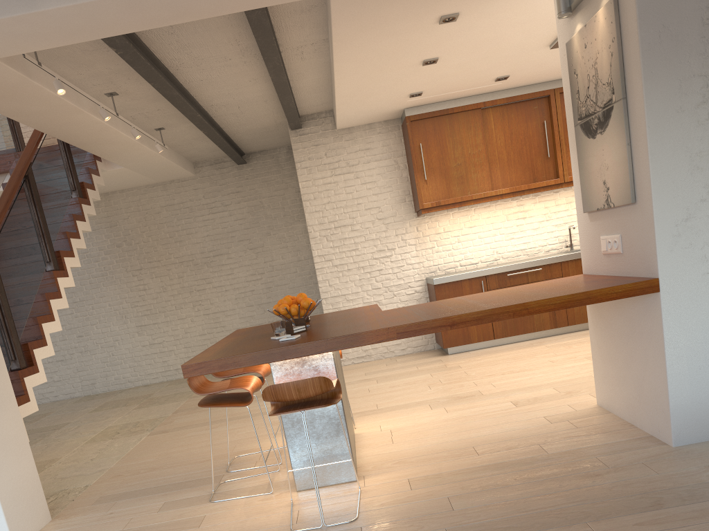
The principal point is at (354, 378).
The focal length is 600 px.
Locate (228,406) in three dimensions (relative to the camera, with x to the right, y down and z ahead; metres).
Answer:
(-0.74, 0.17, 3.57)

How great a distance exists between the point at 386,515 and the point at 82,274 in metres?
7.53

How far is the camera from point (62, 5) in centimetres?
296

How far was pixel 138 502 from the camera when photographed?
3.96 m

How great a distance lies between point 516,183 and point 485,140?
605 millimetres

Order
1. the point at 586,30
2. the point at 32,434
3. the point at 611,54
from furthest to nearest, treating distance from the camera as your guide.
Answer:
the point at 32,434 > the point at 586,30 > the point at 611,54

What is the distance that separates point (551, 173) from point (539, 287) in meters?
3.86

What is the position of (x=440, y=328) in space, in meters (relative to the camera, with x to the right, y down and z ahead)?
(0.44, -0.25, 3.11)

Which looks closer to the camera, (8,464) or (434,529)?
(434,529)

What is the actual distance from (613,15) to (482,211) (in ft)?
14.3

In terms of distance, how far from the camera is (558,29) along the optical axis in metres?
3.75

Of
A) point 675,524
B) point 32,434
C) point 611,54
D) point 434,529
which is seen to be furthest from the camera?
point 32,434

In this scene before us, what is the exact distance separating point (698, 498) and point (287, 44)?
4.36 metres

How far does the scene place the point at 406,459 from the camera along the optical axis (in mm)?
3836

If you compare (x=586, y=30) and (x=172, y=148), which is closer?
(x=586, y=30)

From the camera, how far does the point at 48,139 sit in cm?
598

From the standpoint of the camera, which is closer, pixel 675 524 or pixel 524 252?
pixel 675 524

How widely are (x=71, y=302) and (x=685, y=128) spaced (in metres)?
8.40

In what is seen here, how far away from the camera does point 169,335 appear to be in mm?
9117

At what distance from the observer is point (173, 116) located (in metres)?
6.20

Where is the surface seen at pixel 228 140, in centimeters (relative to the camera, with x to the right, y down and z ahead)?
(-157, -298, 754)

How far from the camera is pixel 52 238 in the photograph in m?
5.71

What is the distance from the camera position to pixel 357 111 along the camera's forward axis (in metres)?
6.45
